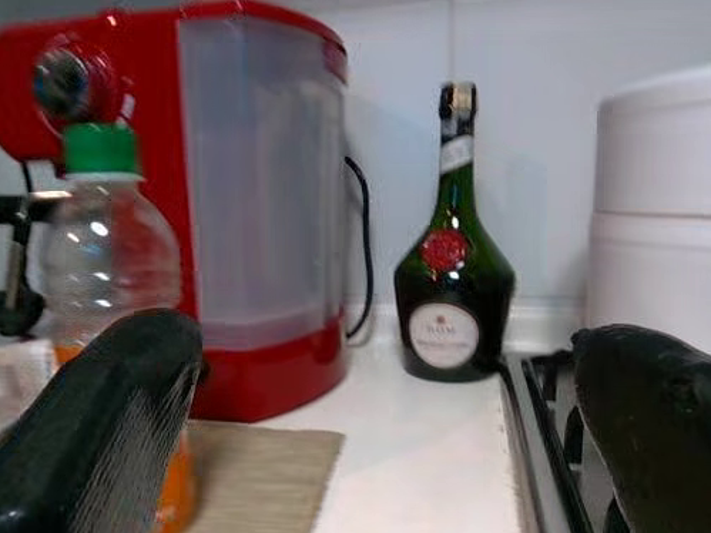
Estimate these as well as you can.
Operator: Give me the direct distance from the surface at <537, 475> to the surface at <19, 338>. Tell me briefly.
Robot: About 41.4 centimetres apart.
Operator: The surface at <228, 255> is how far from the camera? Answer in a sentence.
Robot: I'd estimate 37.4 centimetres.
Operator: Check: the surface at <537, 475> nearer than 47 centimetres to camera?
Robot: Yes.
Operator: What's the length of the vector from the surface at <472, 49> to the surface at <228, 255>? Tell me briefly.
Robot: Close to 32.0 centimetres.
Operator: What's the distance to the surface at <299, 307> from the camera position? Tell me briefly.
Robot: About 41.0 centimetres.
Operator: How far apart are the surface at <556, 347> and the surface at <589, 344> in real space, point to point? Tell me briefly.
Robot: Close to 46.0 centimetres.
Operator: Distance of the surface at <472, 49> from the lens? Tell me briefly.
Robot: Depth: 54.2 centimetres.
